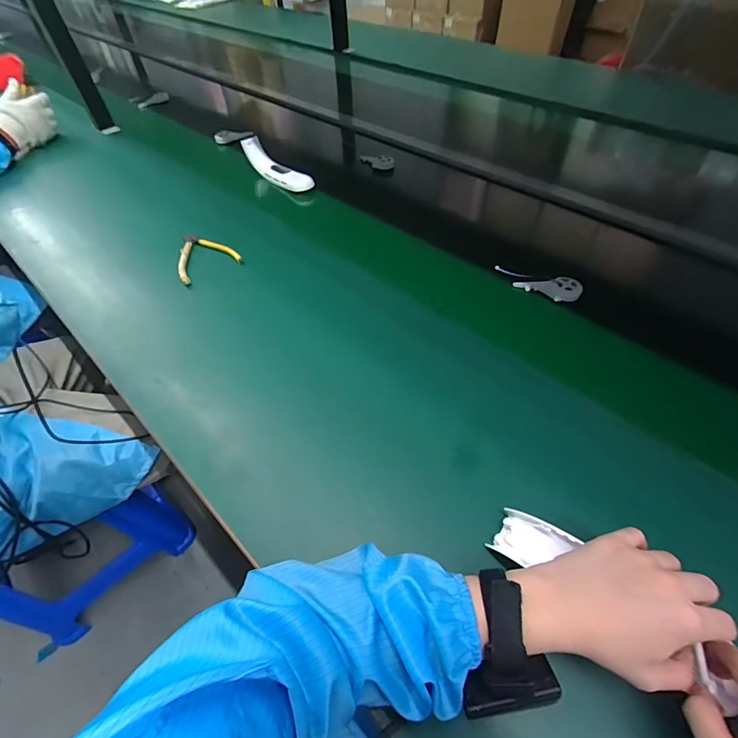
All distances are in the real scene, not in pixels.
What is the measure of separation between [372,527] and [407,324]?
38.1 cm

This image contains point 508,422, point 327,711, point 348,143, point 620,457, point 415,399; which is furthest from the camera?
point 348,143

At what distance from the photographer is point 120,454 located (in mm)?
730

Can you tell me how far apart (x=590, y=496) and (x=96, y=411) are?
2.808ft

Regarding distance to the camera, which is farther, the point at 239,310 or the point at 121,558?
the point at 121,558

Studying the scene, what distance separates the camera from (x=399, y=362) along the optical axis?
0.660 metres

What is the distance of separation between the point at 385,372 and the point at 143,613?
3.208ft

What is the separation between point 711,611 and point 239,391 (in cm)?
64.8

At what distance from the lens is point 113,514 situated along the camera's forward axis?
934mm

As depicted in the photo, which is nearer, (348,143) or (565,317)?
(565,317)

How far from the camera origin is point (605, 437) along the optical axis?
473mm

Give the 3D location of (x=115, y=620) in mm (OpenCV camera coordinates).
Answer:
(-667, 662, 1034)

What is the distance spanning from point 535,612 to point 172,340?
2.042 feet

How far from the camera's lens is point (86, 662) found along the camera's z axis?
3.238 ft

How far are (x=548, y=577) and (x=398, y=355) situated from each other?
415 millimetres

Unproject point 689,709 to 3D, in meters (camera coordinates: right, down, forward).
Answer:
(0.215, 0.228, 0.264)

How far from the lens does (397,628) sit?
0.873 feet

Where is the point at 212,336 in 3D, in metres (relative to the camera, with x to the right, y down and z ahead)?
(-0.267, -0.056, 0.671)

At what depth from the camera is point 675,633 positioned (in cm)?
25.7

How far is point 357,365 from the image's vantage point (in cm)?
68.8

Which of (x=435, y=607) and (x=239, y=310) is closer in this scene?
(x=435, y=607)

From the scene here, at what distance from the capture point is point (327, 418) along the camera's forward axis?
0.717 m

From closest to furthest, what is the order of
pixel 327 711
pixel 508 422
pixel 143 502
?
pixel 327 711 → pixel 508 422 → pixel 143 502
